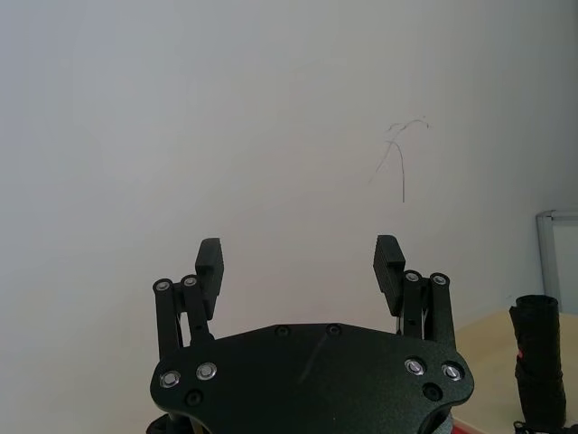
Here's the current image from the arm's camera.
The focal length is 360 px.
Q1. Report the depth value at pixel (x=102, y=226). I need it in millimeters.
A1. Depth: 413 mm.

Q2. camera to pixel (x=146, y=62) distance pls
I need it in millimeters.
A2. Close to 436 mm.

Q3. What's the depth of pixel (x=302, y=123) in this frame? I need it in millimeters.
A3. I'd estimate 543 mm.

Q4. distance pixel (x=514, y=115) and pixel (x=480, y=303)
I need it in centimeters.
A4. They're about 42.6 cm apart.

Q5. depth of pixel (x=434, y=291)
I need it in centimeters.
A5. The depth is 14.4 cm.

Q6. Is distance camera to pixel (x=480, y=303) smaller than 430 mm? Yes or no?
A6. no

